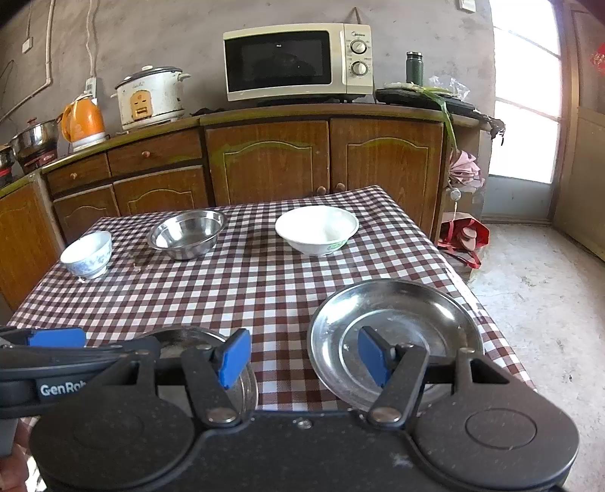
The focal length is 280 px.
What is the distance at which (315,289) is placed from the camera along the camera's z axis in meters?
0.427

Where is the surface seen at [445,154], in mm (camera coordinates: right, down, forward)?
(462, -359, 785)

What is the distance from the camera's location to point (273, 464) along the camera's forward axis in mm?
42

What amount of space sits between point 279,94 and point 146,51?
0.873 metres

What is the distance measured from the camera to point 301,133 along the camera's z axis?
0.757 metres

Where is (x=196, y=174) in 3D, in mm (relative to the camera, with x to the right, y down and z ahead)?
(-347, -291, 824)

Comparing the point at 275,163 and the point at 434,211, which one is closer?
the point at 275,163

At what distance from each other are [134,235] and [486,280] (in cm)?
135.5

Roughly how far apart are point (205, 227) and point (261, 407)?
41.1 centimetres

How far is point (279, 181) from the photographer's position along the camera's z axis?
83.4 centimetres

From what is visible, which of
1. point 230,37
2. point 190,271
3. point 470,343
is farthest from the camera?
point 230,37

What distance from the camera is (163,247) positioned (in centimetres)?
51.8

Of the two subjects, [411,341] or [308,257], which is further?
[308,257]

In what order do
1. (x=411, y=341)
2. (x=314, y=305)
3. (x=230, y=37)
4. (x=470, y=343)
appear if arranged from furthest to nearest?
(x=230, y=37) > (x=314, y=305) > (x=411, y=341) > (x=470, y=343)

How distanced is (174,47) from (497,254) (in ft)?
6.384

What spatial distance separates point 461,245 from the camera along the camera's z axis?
109.7cm

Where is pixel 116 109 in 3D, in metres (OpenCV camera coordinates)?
(-0.967, -0.802, 1.044)

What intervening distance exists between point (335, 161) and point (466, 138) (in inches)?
29.86

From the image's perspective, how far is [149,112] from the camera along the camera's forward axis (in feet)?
2.582

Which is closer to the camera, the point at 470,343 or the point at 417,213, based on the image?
the point at 470,343

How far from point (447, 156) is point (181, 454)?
3.206 ft

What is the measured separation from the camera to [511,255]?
1.241 metres

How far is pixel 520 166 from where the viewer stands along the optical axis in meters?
1.434
